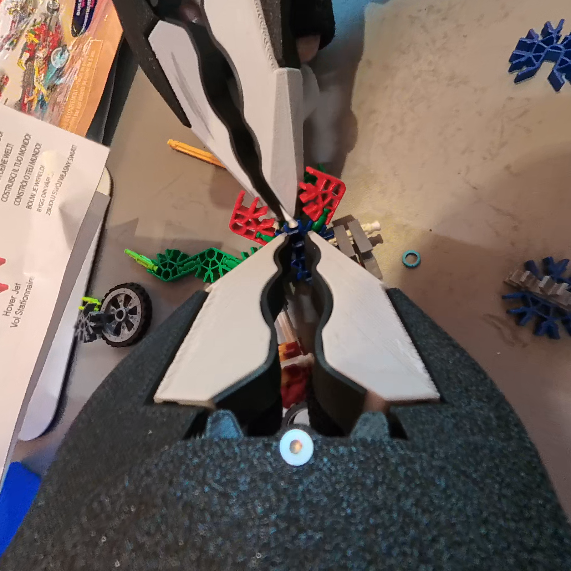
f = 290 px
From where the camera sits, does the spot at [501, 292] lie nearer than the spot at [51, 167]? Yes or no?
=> No.
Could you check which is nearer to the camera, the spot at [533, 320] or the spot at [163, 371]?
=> The spot at [163, 371].
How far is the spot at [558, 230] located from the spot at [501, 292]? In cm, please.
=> Approximately 4.1 centimeters.
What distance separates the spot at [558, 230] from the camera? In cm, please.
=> Approximately 13.3 centimeters.
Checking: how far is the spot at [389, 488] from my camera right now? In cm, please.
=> Approximately 4.8 centimeters.
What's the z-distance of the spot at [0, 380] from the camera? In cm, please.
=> Approximately 12.4 centimeters.
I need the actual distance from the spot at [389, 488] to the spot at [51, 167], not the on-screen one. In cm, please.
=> Approximately 15.3 centimeters.
